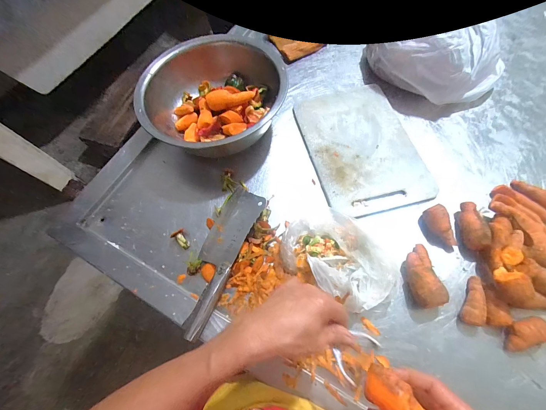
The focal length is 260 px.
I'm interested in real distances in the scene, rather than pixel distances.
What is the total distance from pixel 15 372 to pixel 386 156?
1.647 m

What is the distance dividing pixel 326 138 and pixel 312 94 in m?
0.156

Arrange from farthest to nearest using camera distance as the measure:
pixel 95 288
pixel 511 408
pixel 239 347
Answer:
pixel 95 288 > pixel 511 408 > pixel 239 347

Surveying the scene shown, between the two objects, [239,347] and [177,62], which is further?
[177,62]

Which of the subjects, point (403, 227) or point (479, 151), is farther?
point (479, 151)

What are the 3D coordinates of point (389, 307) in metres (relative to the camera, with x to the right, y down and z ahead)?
(0.215, 0.190, 0.486)

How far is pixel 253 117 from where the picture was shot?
0.652m

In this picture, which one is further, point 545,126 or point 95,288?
point 95,288

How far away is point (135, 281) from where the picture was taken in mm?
517

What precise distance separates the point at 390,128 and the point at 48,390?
1658 mm

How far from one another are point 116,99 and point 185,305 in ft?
6.142

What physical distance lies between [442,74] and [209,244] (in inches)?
24.87

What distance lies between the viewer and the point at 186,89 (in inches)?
28.65

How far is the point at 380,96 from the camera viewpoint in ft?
2.217

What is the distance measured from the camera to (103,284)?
1.230 m

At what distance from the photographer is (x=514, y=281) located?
421 millimetres

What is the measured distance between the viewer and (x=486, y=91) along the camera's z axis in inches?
25.67

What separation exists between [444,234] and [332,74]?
1.676 feet

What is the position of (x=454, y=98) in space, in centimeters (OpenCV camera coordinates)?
(42.8, -25.2, 61.9)

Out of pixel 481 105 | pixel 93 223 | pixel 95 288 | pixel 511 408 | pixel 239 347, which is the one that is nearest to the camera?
pixel 239 347

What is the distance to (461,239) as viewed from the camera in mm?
516

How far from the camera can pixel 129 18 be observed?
1674 millimetres

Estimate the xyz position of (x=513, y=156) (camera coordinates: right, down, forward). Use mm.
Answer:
(544, -110, 593)
